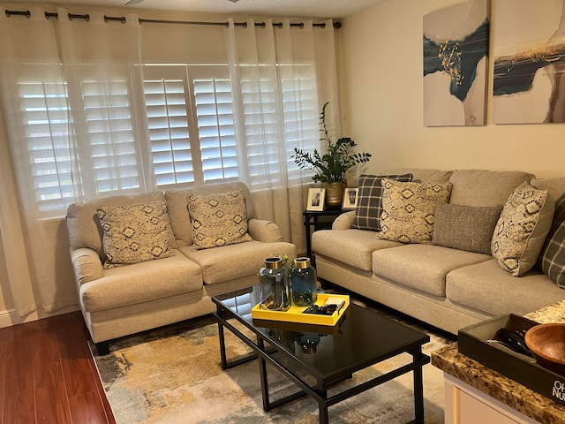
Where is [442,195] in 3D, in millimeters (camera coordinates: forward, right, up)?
(3443, 1153, 118)

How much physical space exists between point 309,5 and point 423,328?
9.23ft

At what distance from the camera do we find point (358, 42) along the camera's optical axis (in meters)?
4.60

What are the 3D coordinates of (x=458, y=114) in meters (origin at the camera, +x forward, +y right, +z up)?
(3.65, 1.34, 0.74)

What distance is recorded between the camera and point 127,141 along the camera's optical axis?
3932 millimetres

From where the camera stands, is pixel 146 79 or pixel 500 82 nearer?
pixel 500 82

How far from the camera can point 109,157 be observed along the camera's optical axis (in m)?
3.87

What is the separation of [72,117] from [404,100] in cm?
275

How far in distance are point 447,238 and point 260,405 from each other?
1.65m

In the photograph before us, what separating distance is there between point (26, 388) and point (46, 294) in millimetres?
1137

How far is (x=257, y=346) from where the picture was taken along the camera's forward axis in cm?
234

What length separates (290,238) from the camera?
15.6ft

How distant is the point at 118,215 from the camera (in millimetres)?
3520

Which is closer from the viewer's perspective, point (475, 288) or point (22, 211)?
point (475, 288)

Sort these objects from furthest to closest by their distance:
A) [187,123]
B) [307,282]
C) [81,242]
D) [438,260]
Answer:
[187,123], [81,242], [438,260], [307,282]

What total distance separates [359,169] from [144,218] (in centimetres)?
228

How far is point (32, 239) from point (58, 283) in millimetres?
417

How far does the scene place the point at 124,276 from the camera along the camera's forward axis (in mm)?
3127

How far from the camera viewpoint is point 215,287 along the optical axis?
3.42 m

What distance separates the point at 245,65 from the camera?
14.2 feet

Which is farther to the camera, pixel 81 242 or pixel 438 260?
pixel 81 242

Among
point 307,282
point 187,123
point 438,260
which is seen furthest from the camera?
point 187,123

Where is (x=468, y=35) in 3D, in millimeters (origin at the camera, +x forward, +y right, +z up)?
(3461, 1345, 1274)
